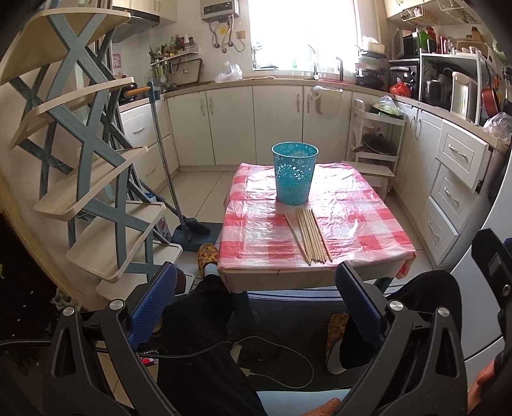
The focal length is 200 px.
**Question:** What is the position of the orange-tipped handle expressed in the camera frame? Axes: x right, y down, z forward. Answer in cm.
**Answer:** (-35.0, -16.5, 71.7)

